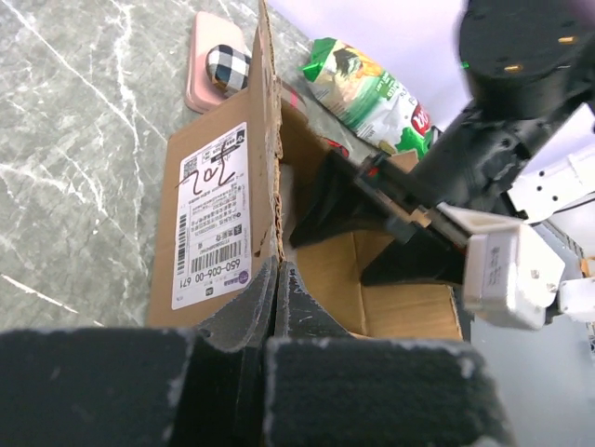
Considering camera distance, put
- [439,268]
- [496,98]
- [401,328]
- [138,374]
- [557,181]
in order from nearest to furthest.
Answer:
[138,374]
[496,98]
[439,268]
[401,328]
[557,181]

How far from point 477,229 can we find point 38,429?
202 millimetres

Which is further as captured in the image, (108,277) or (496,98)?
(108,277)

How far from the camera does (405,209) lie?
0.237m

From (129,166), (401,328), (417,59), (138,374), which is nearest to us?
(138,374)

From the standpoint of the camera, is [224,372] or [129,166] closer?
[224,372]

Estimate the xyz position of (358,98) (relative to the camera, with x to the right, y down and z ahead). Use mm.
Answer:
(94, -194, 552)

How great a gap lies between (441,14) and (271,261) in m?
0.668

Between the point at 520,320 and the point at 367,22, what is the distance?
0.648 meters

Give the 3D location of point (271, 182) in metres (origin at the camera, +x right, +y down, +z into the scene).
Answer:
(-0.012, -0.021, 0.178)

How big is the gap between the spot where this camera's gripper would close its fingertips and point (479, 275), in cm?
10.3

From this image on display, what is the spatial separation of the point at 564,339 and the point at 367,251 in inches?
24.89

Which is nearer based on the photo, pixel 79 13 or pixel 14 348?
pixel 14 348

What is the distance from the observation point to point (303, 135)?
11.54 inches

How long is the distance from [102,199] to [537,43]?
0.360 metres

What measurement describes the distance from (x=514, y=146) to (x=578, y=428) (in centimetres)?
65.2

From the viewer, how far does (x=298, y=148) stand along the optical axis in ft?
1.009

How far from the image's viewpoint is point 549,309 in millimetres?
185

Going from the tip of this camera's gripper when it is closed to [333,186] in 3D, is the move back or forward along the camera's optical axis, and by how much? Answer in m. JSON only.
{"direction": "forward", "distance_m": 0.129}

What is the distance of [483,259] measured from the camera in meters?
0.181

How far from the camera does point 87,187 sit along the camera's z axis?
0.348 m

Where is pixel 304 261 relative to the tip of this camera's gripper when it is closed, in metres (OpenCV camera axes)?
(0.014, 0.018, 0.216)

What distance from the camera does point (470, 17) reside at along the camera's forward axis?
0.665 ft

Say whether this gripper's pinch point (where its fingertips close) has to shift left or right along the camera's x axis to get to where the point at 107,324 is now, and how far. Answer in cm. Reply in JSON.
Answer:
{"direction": "left", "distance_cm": 15.6}

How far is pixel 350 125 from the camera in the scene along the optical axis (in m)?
0.595

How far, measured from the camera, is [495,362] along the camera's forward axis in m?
0.569

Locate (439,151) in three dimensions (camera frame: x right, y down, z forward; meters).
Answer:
(0.095, -0.050, 0.242)
